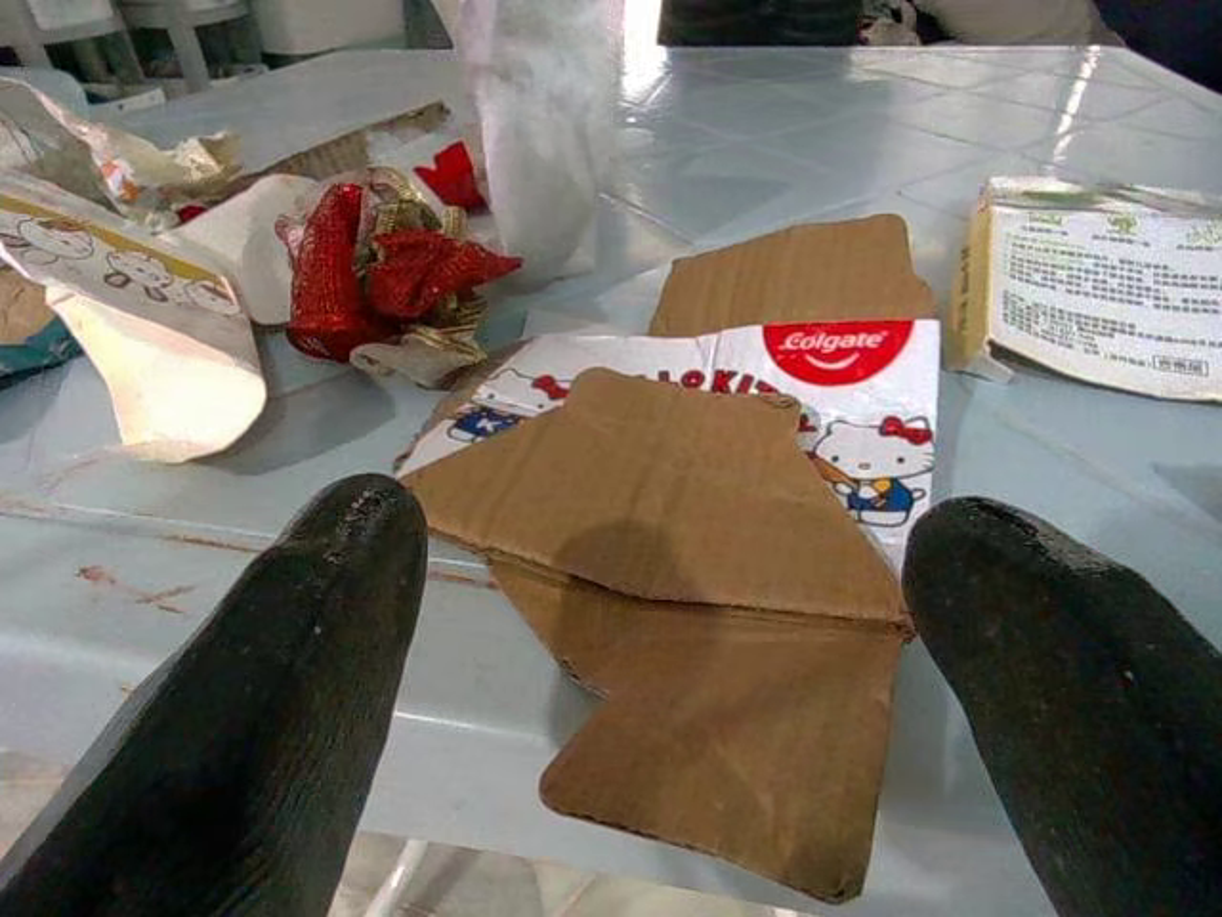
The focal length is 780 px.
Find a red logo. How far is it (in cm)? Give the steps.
Location: (837, 352)
Endpoints: (770, 353), (900, 353)
Size in the image = 900 − 770 = 130 px
Real size ≈ 3.0 cm
Depth = focal length × real size / size in the image = 780 × 3.0 / 130 = 18.0 cm
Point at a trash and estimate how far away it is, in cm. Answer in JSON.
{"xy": [149, 310], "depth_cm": 18.0}
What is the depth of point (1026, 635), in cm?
7.7
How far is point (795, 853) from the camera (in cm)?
9.1
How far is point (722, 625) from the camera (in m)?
0.131
